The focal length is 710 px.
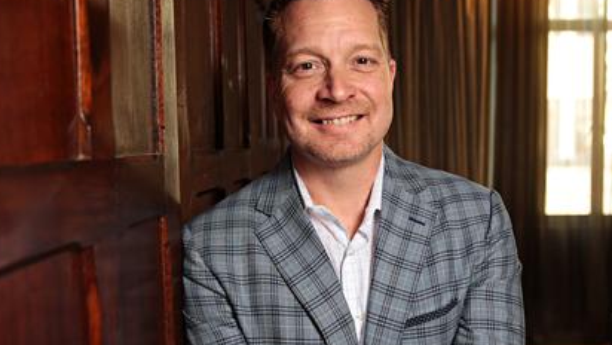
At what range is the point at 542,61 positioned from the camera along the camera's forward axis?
4.89 metres

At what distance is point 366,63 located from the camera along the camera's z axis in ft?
4.16

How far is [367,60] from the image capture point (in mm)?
1269

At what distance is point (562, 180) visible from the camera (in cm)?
498

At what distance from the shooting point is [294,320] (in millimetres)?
1199

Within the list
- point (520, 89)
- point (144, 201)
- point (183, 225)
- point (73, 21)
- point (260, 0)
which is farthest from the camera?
point (520, 89)

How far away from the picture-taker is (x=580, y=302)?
5.00 m

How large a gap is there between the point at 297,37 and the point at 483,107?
153 inches

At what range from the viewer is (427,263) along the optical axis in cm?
125

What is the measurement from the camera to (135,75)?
0.84m

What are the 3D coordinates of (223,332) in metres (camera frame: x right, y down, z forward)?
(-0.14, 0.27, 1.19)

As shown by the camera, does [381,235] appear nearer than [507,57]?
Yes

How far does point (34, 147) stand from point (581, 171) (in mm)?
4920

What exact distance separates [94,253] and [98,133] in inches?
4.4

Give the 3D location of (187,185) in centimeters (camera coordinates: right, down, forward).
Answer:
(-19, 2, 114)

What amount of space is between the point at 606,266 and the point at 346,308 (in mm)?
4342

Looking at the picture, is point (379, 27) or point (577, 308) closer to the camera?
point (379, 27)

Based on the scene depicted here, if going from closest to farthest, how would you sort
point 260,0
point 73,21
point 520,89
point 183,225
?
point 73,21 < point 183,225 < point 260,0 < point 520,89

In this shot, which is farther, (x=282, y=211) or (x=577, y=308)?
(x=577, y=308)

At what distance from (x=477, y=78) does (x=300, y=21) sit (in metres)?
3.88

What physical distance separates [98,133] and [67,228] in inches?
4.6

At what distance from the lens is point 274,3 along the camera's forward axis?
52.1 inches

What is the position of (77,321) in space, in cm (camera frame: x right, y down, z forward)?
(-20, 13, 62)
